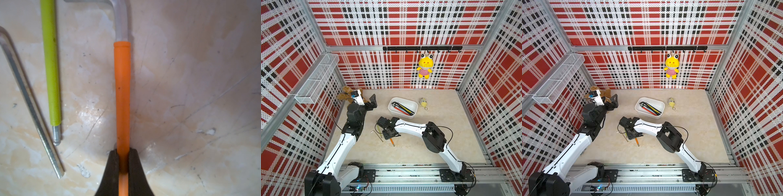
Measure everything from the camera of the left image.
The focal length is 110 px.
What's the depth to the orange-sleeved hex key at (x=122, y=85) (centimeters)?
7.6cm
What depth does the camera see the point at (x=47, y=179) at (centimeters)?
10.4cm
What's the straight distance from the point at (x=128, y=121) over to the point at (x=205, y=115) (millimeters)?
61mm
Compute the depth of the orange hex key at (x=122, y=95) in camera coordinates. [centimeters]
7.7cm
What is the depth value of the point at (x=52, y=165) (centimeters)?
9.8cm
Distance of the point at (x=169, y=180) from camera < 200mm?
yes
